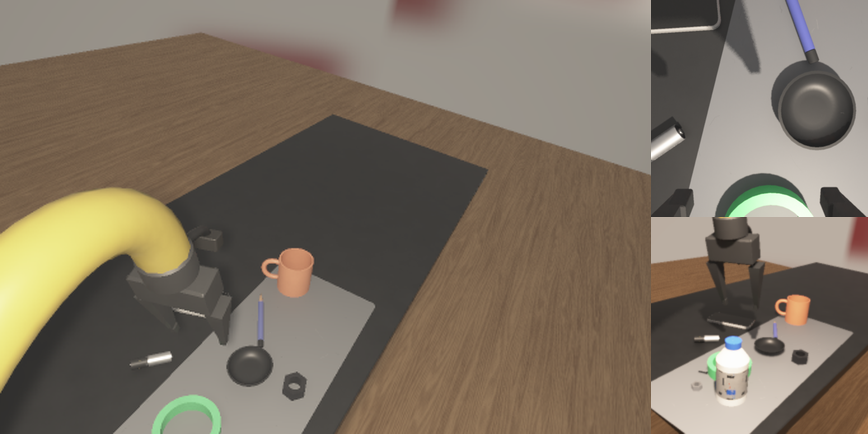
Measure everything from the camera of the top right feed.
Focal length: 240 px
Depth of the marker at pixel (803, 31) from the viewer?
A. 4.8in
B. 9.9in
B.
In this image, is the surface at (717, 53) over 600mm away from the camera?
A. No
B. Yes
A.
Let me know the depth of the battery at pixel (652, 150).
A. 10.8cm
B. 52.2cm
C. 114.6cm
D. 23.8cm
D.
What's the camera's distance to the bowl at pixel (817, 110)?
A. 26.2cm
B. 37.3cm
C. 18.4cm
A.
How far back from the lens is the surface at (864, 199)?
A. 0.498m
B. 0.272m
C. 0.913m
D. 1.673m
B.
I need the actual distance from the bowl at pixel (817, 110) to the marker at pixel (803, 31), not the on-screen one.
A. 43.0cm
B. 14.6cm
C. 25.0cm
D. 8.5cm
D.
